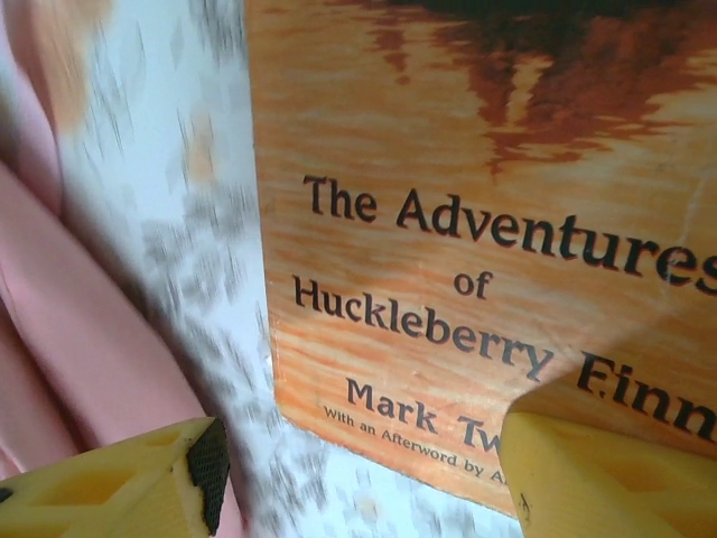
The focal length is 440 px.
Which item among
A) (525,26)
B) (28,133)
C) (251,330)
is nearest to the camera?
(525,26)

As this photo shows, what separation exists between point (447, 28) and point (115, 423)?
173 mm

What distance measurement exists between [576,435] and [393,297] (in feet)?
0.139

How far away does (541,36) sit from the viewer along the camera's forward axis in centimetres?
6.3

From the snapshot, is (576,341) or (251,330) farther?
(251,330)

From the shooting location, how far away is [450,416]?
9.4 cm

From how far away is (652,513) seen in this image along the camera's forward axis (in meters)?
0.055

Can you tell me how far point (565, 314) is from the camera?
0.075m

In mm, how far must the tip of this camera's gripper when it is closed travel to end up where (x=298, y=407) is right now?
31

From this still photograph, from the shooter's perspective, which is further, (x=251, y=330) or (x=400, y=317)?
(x=251, y=330)

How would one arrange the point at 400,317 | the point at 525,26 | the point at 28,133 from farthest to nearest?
the point at 28,133, the point at 400,317, the point at 525,26

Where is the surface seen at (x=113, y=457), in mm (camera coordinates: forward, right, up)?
(73, -42, -32)

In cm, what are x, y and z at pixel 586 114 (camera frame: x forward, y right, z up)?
(6.3, 3.3, 2.2)

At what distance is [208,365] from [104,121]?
0.097 meters

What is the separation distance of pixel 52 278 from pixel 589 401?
17.2 cm

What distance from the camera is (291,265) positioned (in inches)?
4.00

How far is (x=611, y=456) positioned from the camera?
0.230ft

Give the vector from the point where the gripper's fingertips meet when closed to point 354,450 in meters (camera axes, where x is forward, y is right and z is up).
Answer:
(0.021, -0.003, -0.012)

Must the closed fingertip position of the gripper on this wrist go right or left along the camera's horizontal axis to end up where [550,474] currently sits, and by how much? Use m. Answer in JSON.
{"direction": "right", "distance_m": 0.032}

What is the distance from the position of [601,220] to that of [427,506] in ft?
0.364

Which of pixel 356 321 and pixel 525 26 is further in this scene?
pixel 356 321

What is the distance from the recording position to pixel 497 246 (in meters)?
0.076

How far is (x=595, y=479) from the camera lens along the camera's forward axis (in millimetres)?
63

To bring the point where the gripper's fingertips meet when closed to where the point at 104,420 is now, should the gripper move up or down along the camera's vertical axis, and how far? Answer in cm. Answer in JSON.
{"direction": "down", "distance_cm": 2.2}

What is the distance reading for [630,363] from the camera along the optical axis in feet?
0.236

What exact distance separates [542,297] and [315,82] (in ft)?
0.188

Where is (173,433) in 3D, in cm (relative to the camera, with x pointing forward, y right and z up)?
(8.3, -3.6, -3.1)
